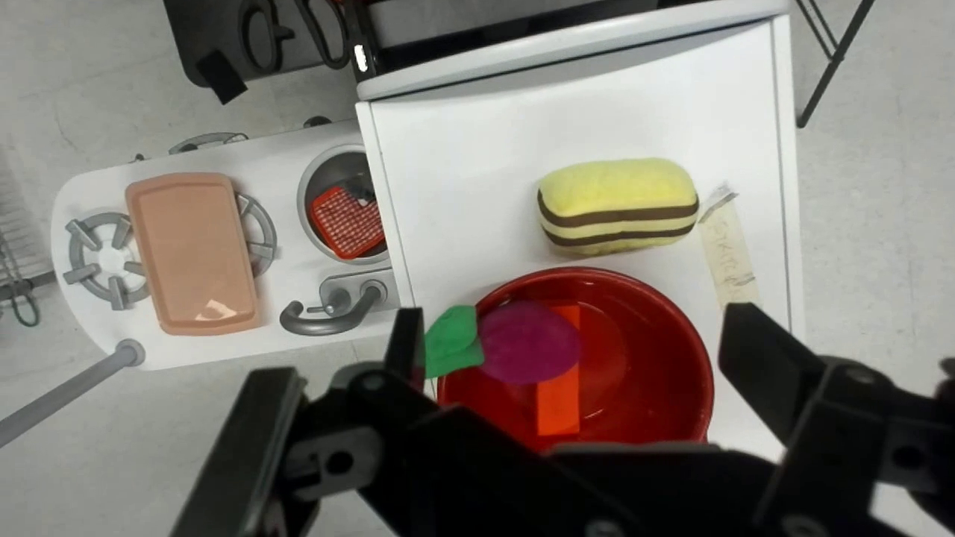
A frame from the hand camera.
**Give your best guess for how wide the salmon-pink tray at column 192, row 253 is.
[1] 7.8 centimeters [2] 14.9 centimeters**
2

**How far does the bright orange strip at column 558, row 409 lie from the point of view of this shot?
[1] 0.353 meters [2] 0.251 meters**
1

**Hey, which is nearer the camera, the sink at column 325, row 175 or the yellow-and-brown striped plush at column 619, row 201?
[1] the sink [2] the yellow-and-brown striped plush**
2

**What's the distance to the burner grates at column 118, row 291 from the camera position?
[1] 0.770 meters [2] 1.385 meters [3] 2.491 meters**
1

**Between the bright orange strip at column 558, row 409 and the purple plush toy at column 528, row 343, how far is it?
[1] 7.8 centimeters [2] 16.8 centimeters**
1

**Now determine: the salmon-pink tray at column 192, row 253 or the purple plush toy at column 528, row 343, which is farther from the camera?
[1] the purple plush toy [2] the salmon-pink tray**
2

